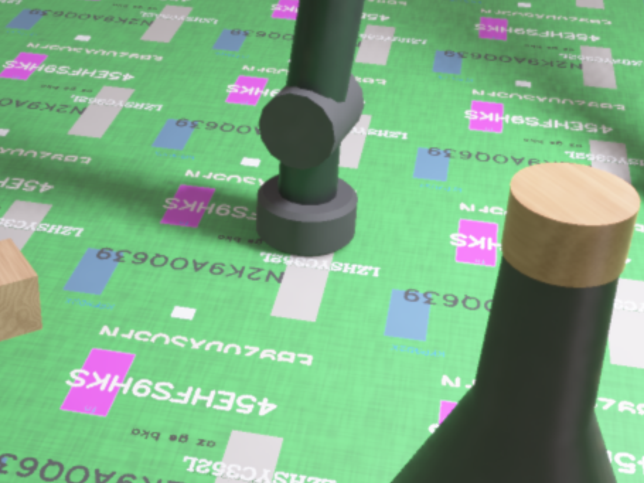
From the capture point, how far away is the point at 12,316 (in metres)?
0.696

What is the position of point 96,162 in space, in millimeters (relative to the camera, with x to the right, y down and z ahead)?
(-180, -63, 905)

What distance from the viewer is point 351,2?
718 mm

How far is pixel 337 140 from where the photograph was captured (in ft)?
2.490

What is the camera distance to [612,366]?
2.357 ft

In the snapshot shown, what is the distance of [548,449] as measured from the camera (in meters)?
0.296

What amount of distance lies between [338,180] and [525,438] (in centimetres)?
54.2

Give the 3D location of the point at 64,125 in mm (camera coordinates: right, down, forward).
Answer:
(-218, -98, 957)

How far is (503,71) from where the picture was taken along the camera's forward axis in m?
1.102

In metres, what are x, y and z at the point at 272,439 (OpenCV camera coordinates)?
(-0.028, 0.111, 0.640)

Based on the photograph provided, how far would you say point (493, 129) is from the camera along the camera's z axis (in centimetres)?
99.4

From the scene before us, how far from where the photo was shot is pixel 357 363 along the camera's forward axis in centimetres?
70.4

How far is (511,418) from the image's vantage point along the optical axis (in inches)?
11.61
